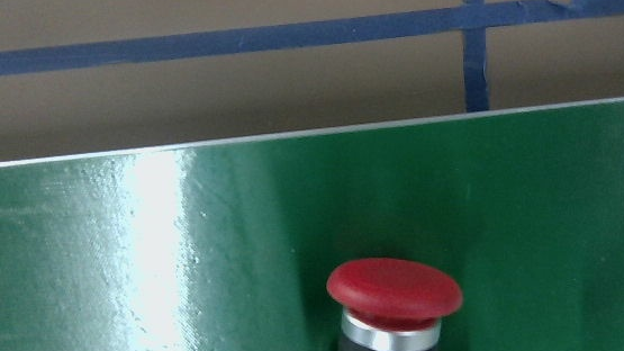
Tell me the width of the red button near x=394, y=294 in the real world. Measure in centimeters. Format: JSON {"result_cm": 2.3}
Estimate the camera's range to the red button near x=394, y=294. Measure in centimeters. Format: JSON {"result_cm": 15.4}
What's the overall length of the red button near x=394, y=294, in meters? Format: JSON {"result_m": 0.041}
